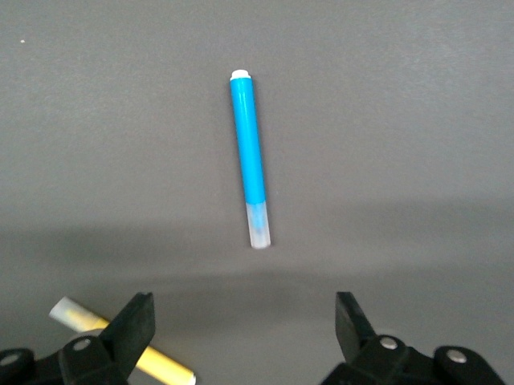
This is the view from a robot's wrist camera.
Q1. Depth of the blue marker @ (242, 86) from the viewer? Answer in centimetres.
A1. around 21.9 cm

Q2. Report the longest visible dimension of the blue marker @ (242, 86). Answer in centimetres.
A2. around 13.4 cm

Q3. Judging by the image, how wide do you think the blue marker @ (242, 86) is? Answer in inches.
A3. around 0.6 in

